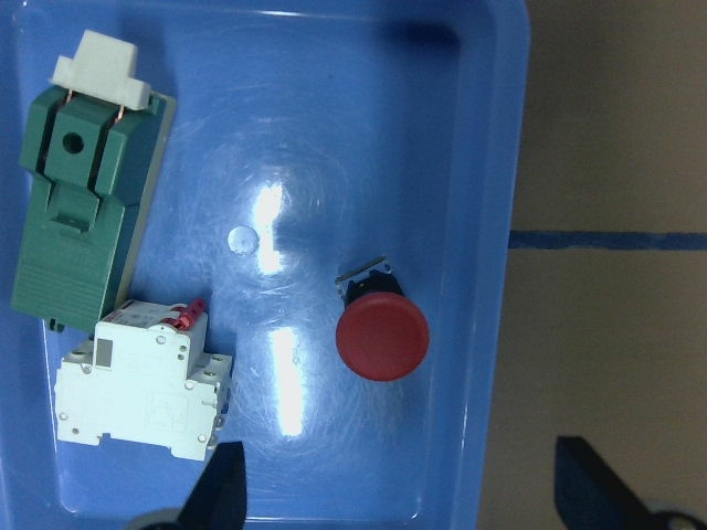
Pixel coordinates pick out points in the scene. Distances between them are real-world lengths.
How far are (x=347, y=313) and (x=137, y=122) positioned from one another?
122 mm

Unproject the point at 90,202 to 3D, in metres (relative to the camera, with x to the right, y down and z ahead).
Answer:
(-0.118, -0.029, 0.227)

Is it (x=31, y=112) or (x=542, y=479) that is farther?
(x=542, y=479)

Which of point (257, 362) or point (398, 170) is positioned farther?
point (257, 362)

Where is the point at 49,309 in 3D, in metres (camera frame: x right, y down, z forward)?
(-0.144, 0.020, 0.239)

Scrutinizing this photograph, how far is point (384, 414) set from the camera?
29.5cm

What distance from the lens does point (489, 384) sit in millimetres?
263

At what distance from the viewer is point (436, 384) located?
0.943 feet

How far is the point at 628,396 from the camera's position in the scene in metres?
0.302

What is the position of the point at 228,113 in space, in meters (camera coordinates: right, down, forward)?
(-0.063, -0.076, 0.252)

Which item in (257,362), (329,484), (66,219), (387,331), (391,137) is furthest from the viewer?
(329,484)

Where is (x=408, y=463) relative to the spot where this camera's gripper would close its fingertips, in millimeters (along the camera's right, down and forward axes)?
(18, 58, 142)

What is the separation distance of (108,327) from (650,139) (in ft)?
0.937

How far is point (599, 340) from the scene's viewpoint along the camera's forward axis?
0.958ft

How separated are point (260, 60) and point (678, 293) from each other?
0.847 feet

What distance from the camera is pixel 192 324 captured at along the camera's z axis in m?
0.247

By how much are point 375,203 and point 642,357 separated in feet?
0.590

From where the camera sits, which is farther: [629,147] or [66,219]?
[629,147]

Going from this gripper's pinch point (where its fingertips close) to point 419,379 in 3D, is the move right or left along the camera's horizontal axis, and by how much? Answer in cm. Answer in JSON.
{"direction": "right", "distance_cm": 2.3}

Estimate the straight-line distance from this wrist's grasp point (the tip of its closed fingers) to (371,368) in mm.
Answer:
52

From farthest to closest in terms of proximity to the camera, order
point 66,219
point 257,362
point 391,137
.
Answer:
point 257,362 > point 391,137 > point 66,219

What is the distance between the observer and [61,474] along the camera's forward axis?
292 millimetres

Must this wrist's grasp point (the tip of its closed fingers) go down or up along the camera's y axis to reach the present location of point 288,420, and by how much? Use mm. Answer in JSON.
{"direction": "down", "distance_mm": 30}

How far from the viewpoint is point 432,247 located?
0.271 m

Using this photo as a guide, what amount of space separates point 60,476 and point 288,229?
19.5 cm

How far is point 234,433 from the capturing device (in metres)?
0.293

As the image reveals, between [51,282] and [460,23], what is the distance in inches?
8.81
